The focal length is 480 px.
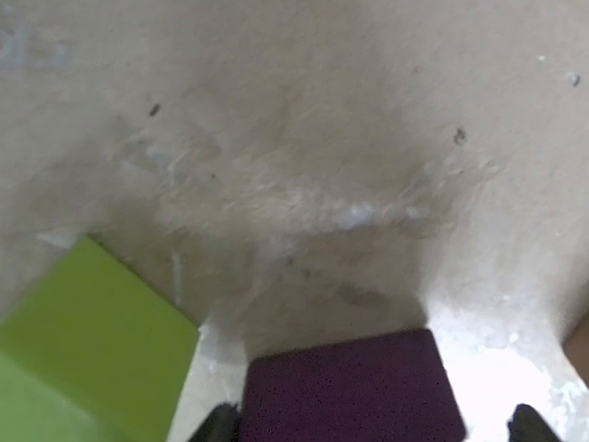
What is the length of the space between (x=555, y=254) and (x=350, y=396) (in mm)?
53

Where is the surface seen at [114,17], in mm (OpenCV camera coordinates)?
(-30, -33, 85)

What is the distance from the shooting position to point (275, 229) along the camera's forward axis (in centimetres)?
10.0

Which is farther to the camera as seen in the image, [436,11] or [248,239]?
[248,239]

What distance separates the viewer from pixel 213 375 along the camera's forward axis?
0.115 m

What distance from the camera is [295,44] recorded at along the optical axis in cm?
8.5

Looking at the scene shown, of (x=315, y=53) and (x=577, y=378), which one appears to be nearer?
(x=315, y=53)

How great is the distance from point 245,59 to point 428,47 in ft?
0.111

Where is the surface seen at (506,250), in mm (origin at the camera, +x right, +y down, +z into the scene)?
(47, 6, 100)

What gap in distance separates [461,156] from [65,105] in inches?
2.92

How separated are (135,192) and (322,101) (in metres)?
0.039

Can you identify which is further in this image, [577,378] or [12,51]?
[577,378]

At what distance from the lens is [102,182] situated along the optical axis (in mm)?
98

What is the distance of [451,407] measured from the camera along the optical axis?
0.090m

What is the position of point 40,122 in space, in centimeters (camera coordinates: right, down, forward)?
(-4.4, -1.7, 9.3)

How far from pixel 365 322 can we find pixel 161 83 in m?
0.062

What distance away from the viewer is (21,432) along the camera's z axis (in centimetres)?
8.2

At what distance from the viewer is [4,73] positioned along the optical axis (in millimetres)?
90

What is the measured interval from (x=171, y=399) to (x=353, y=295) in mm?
38

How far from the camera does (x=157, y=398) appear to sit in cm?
9.1

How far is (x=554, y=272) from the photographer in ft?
0.334
